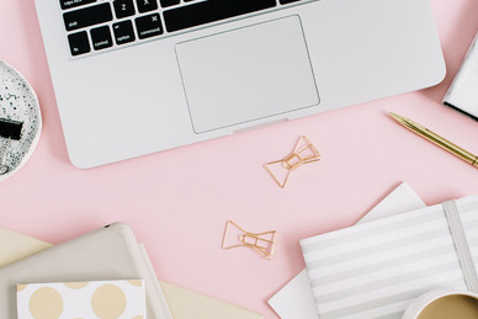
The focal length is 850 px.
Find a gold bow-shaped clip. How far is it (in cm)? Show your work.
Position in the image: (292, 161)
Edge pixels: (272, 176), (313, 145)
Apparent span = √((313 − 272)² + (176 − 145)²) = 51 px
Actual span ≈ 4.2 cm
Distance from the camera = focal length × actual span / apparent span = 850 × 4.2 / 51 = 70.0 cm
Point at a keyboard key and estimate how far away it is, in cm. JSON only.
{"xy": [219, 9], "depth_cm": 68.0}
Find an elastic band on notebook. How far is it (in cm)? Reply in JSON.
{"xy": [477, 288], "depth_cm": 68.5}
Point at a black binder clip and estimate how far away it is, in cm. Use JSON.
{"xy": [4, 139], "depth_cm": 70.2}
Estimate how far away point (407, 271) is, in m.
0.689
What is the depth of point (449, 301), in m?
0.647
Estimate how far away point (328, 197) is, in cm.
70.7
